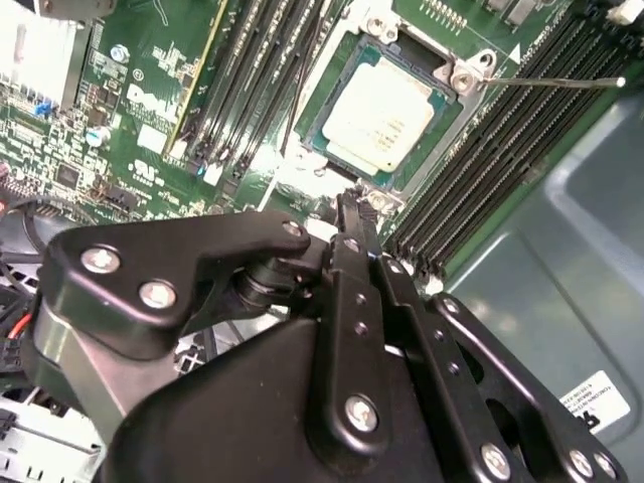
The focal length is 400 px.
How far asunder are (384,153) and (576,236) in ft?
0.302

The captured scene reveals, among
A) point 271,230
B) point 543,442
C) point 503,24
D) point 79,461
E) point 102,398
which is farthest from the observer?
point 79,461

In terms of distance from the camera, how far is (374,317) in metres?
0.094

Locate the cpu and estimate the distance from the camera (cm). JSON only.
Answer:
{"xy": [377, 117], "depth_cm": 18.6}

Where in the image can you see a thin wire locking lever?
(549, 82)

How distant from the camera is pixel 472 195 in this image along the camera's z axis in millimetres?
209

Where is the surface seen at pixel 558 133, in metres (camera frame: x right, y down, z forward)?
(0.115, -0.051, 0.191)

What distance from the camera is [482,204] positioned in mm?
213

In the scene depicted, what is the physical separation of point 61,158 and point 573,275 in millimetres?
258

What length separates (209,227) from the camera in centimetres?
9.8

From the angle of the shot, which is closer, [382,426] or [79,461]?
[382,426]

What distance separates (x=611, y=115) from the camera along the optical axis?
0.186 m

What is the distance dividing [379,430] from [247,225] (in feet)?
0.205

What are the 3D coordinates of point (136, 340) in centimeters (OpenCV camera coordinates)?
(-3.1, 1.7, 6.7)

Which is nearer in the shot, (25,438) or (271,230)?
(271,230)

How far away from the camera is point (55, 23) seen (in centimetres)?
17.3

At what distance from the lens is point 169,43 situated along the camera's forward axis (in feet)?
0.601

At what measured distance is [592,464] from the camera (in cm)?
8.4
